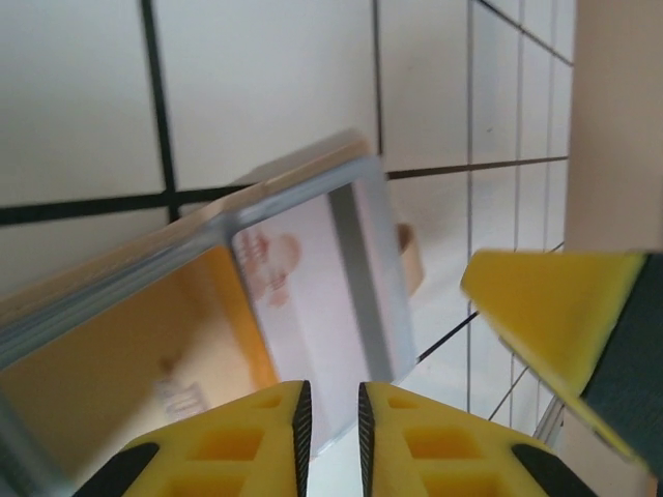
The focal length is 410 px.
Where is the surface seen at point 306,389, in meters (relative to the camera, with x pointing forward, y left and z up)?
(0.085, 0.005, -0.029)

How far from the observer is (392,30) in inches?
7.02

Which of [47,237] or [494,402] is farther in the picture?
[494,402]

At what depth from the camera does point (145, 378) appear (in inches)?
3.81

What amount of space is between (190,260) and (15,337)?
3.8 centimetres

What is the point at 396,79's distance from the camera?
0.603 ft

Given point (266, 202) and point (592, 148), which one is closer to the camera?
point (266, 202)

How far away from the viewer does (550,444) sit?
0.525 meters

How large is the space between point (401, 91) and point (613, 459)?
621 mm

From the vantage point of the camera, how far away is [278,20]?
0.129 meters

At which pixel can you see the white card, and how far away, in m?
(322,300), 0.140 m

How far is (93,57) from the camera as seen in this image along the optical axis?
0.297 ft

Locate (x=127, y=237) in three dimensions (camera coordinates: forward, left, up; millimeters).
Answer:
(100, 49, 3)

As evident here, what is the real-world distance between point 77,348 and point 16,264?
0.021m

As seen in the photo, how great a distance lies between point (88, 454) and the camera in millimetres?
89

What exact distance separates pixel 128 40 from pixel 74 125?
0.082ft

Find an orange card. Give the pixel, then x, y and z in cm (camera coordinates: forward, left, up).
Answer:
(136,353), at (9.5, 4.5, -2.4)

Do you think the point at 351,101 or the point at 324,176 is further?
the point at 351,101

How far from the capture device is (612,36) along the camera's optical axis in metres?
0.471
